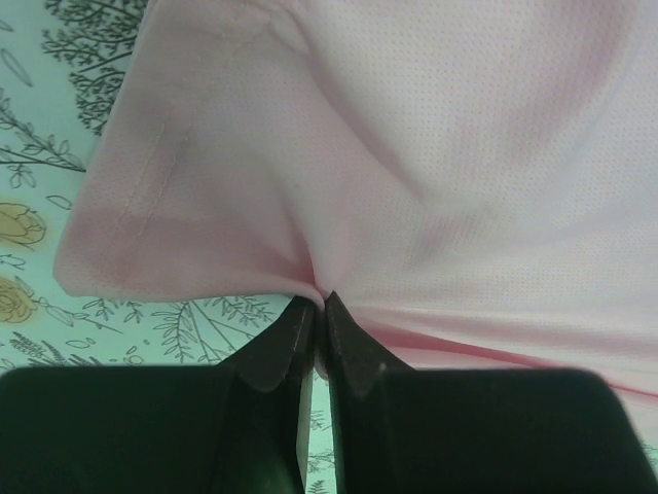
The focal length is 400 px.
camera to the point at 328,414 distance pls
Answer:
about 20.2 cm
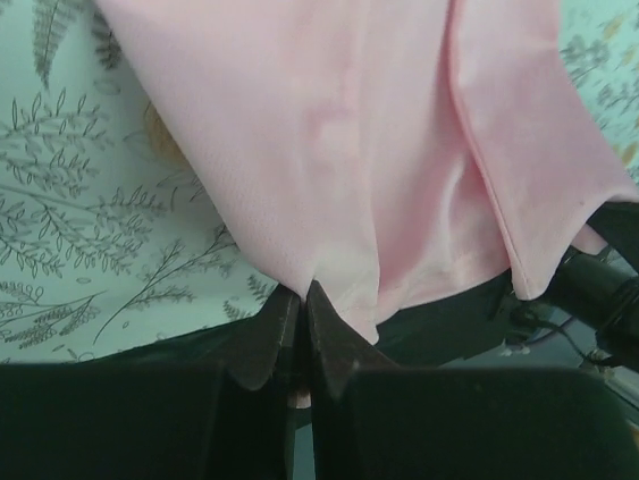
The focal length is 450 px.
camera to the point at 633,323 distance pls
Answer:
about 38.6 cm
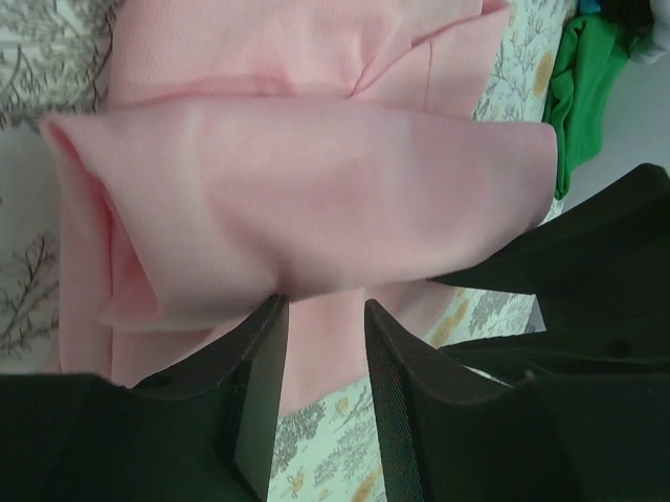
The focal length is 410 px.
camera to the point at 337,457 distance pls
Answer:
about 32.8 cm
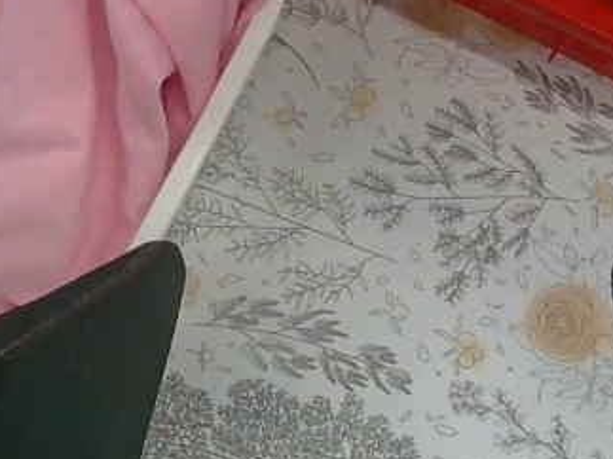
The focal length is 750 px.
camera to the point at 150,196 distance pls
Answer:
about 31.6 cm
